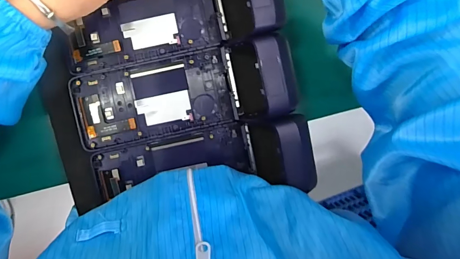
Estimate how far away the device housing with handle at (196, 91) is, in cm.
31.0
